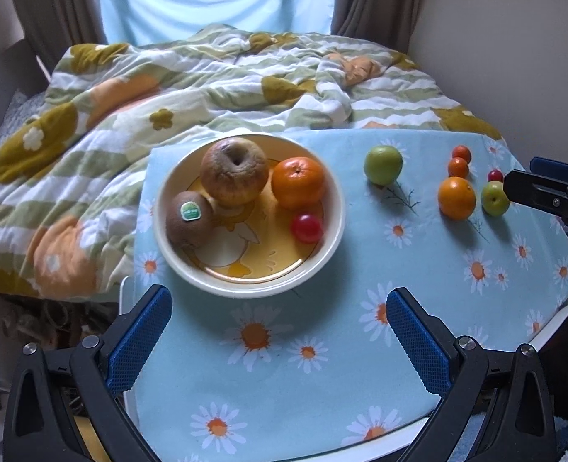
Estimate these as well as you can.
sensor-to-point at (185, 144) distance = 34.0cm
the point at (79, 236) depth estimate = 44.6cm
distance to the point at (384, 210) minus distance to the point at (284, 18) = -78.0cm
